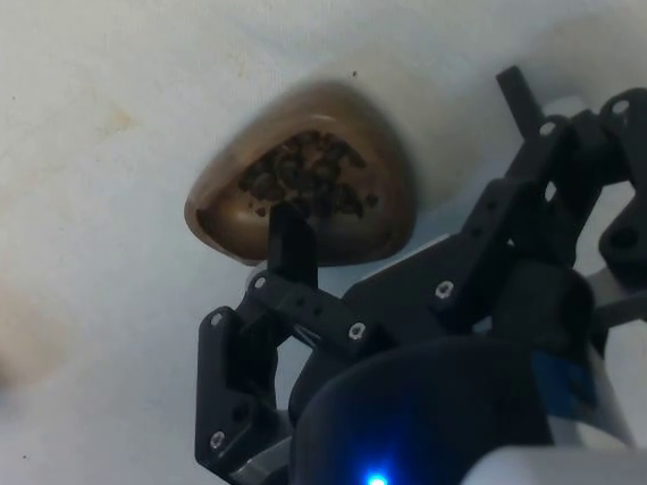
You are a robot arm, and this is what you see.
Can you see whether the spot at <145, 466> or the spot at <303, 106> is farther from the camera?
The spot at <145, 466> lies farther out.

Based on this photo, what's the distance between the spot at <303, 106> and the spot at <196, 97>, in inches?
~1.8 in

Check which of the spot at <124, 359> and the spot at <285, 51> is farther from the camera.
The spot at <124, 359> is the farther one.

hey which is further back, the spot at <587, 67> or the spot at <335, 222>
That would be the spot at <335, 222>.

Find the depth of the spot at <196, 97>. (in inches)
10.4 in.

